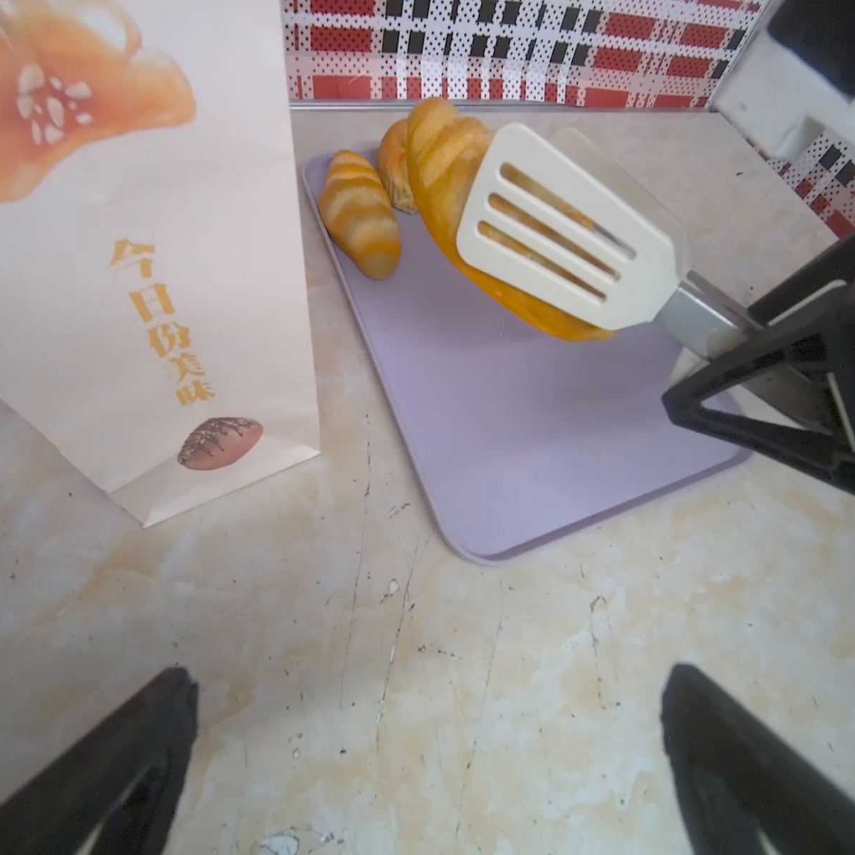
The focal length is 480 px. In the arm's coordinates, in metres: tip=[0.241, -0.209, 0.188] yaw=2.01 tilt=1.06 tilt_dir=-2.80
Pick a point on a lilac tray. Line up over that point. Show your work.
Lilac tray: at (510, 414)
Spot straight below the gripper: (363, 741)
Gap right in the picture ≈ 0.094 m
Gap up in the picture ≈ 0.189 m
Picture right, in the arm's axes = (cos(yaw), sin(yaw)) = (cos(2.01), sin(2.01)) = (-0.425, 0.905)
Picture up, in the arm's axes = (-sin(yaw), cos(yaw)) = (-0.905, -0.425)
Move = gap right × picture right + gap up × picture up = 0.094 × (-0.425, 0.905) + 0.189 × (-0.905, -0.425) = (-0.211, 0.005) m
Goal = tip + move = (0.241, -0.209) + (-0.211, 0.005) = (0.030, -0.204) m
Length of the move = √((-0.211)² + 0.005²) = 0.211 m
Lined up already (within 0.02 m)? 0.211 ≥ 0.02, so no
